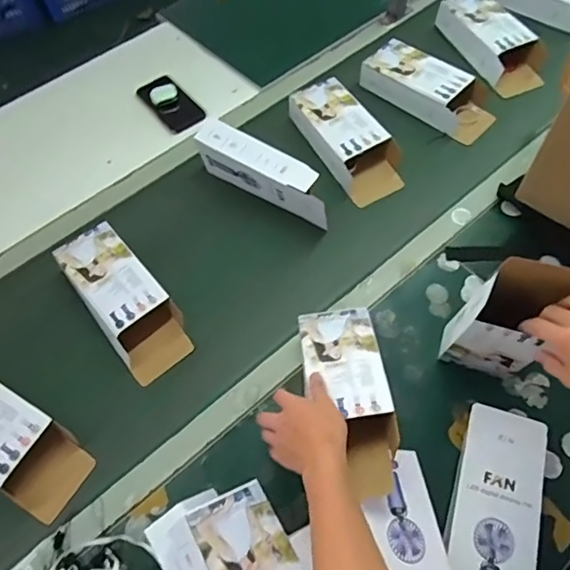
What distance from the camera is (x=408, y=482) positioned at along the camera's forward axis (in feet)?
1.95

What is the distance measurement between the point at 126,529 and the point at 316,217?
1.698 feet

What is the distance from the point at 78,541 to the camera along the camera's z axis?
24.74 inches

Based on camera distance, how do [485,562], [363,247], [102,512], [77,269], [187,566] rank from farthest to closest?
[363,247], [77,269], [102,512], [485,562], [187,566]

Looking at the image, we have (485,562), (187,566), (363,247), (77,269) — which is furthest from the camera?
(363,247)

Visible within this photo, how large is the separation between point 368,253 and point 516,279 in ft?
1.63

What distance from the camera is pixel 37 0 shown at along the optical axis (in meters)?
2.09

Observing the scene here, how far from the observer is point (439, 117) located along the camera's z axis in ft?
2.96

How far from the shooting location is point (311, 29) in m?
1.18

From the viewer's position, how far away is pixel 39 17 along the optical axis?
2.17m

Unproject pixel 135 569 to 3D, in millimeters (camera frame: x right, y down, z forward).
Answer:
(-182, 348, 621)

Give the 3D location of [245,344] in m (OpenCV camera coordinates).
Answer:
(-0.083, 0.126, 1.077)

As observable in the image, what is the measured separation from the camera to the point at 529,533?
0.58 m

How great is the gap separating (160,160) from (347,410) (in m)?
0.59

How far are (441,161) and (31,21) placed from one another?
6.778 ft

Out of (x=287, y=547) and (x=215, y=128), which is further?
(x=215, y=128)

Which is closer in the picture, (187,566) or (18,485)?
(187,566)

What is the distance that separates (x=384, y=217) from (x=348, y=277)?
0.14 meters

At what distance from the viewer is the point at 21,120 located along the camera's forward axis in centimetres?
101.4

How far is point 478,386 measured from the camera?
0.71 m

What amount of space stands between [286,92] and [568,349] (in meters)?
0.69

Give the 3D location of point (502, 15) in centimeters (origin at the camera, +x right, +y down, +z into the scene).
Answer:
(41.4, -51.3, 96.8)

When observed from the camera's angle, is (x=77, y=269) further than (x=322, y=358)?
Yes
